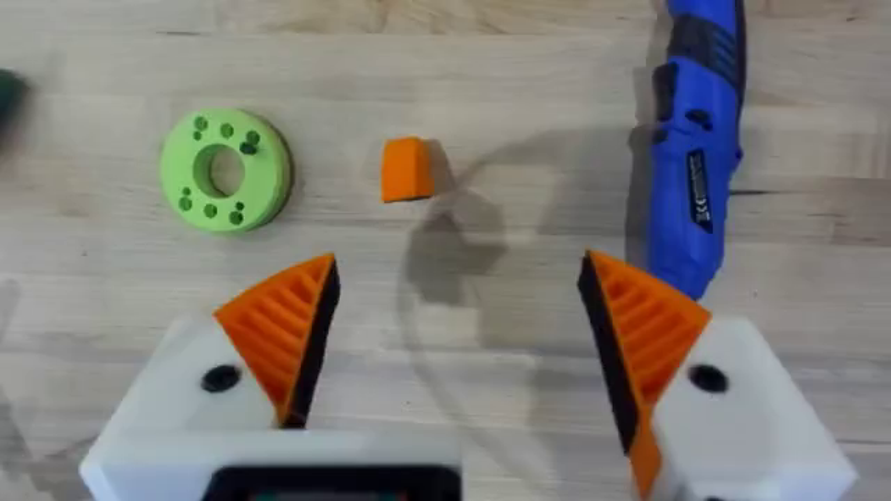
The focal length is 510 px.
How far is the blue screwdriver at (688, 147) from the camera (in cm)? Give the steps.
True size ≈ 5.4 cm
Edges: (651, 145), (741, 150)
Apparent size = sqrt((741 - 651)^2 + (150 - 145)^2) = 90 px
Distance = focal length * true size / apparent size = 510 * 5.4 / 90 = 30.6 cm
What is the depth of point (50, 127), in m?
0.385
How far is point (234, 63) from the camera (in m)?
0.369
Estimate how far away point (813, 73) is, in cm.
33.8
